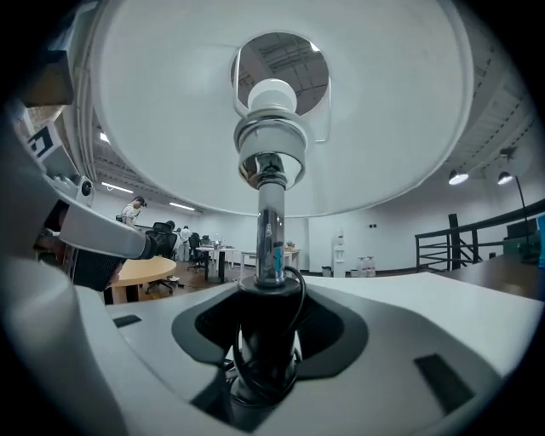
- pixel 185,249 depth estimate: 409 cm
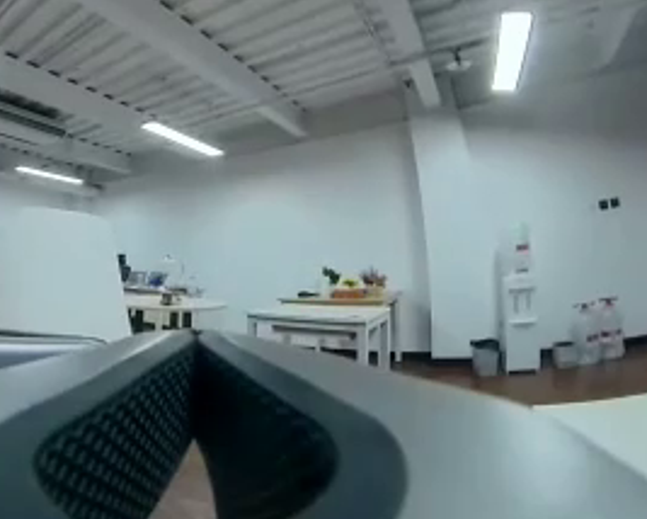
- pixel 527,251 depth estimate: 327 cm
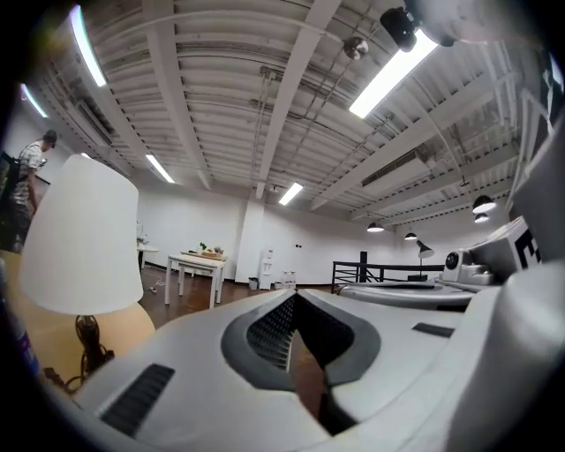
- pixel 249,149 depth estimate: 236 cm
